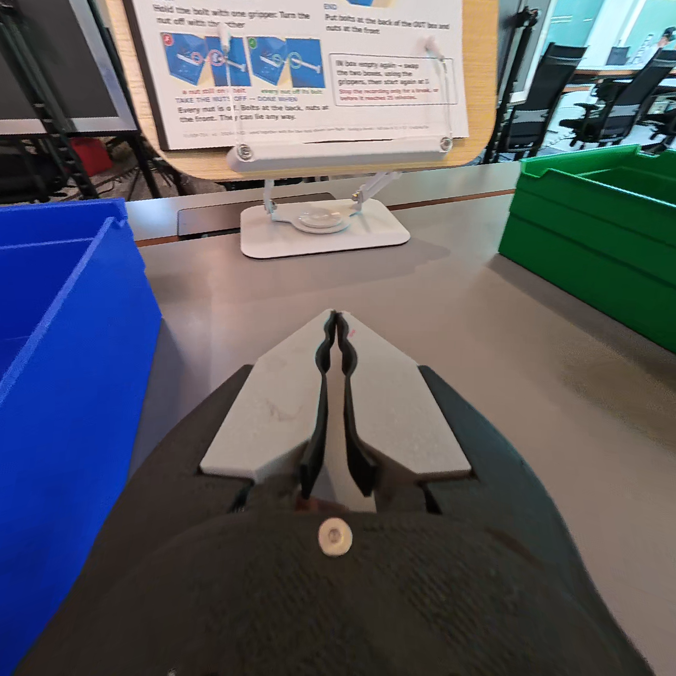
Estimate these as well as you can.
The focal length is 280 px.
How far apart are pixel (404, 305) and pixel (127, 352) in real space, point to point in cm? 23.3
How far apart are pixel (86, 148) and pixel (81, 285) in real space, point to point in cm? 395.3
How far apart are pixel (157, 600) and pixel (559, 204) in real space, point to point in cm? 38.3
Checking: how far is pixel (86, 148) from my camera right now in cm? 278.4
Is the camera more than 40 cm away from pixel (127, 352)? Return a boolean. False
Depth estimate for pixel (157, 600), please. I need it in cm. 4.3
Can you tell how much farther the camera is from pixel (404, 305) than from pixel (604, 483) in cm? 12.0
